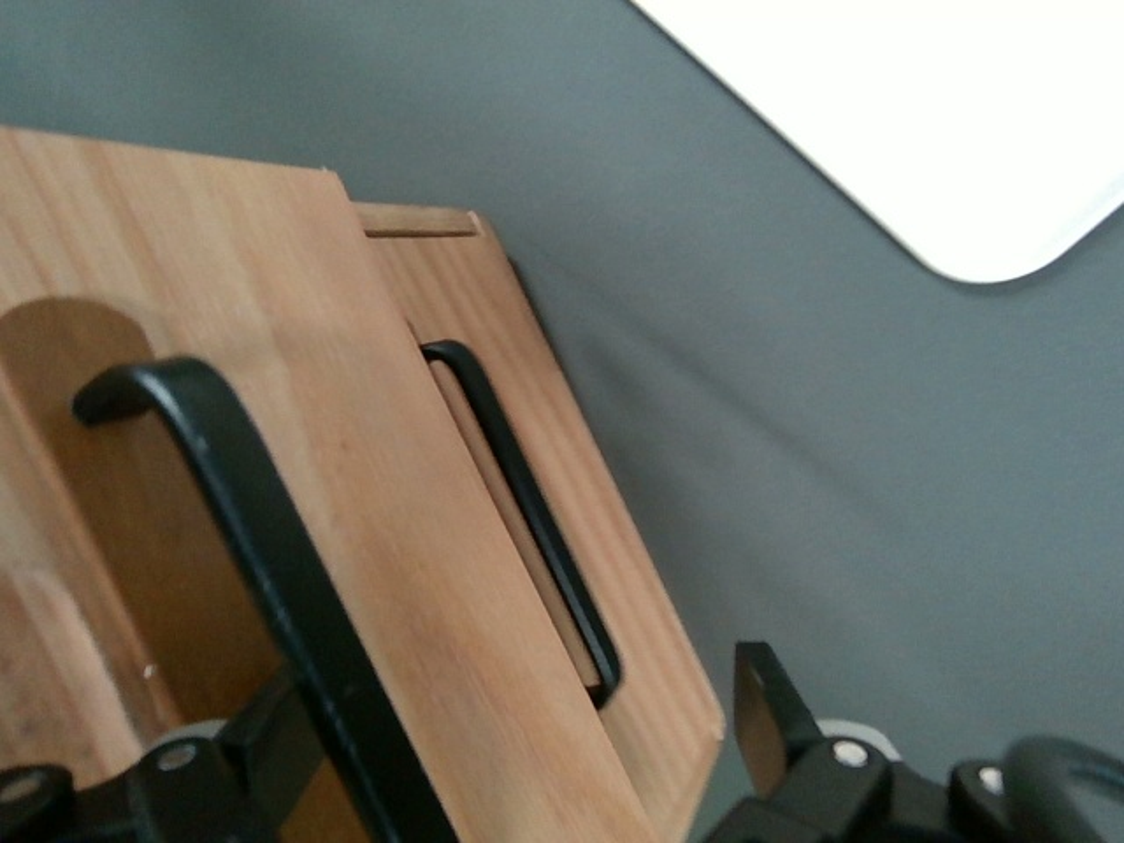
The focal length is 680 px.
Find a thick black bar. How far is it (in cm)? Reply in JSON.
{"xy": [450, 352], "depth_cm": 27.1}
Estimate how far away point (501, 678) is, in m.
0.20
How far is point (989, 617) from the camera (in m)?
0.33
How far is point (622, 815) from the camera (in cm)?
22.0
